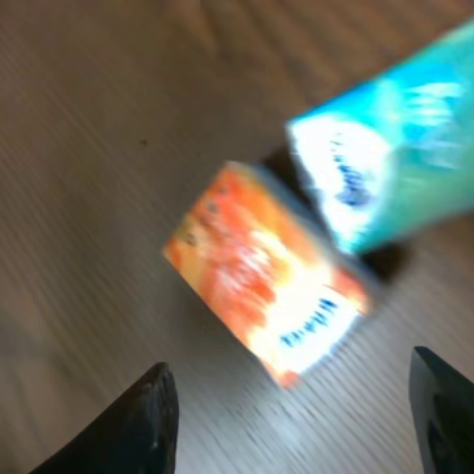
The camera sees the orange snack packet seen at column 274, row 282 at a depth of 15.0 centimeters.
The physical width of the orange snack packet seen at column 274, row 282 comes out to 7.0 centimeters.
